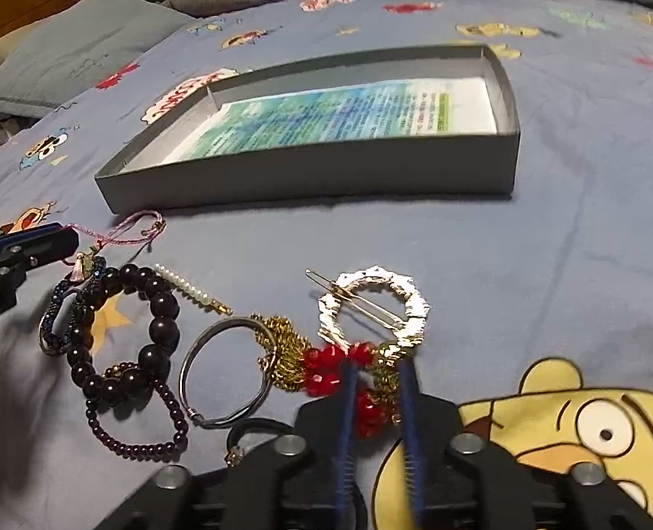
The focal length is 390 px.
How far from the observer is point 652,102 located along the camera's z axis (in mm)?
238

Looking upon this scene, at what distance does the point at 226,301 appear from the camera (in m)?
0.180

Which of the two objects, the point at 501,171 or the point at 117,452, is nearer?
the point at 117,452

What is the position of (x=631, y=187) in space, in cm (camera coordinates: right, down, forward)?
(17.3, -4.7, 16.9)

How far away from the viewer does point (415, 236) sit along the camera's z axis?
6.99 inches

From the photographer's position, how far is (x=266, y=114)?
346mm

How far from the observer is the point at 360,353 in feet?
0.430

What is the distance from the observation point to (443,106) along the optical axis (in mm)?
274

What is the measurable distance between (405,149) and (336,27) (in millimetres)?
543

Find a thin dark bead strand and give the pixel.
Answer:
(146,431)

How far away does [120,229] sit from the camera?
10.41 inches

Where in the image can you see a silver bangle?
[225,375]

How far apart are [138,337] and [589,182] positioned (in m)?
0.261

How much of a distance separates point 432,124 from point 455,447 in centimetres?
23.5

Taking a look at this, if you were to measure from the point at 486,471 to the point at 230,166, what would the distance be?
0.656 ft

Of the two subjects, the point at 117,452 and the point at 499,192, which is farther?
the point at 499,192

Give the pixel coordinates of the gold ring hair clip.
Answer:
[379, 304]

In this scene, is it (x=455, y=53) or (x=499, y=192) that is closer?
(x=499, y=192)

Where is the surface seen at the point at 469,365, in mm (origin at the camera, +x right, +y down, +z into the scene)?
(50, 35, 127)

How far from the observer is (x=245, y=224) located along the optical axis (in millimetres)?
220
